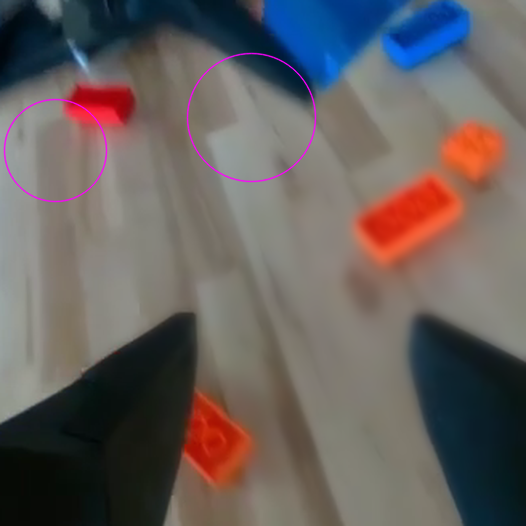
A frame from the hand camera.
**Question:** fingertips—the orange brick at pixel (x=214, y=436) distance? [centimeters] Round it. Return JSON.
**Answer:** {"answer_cm": 21}

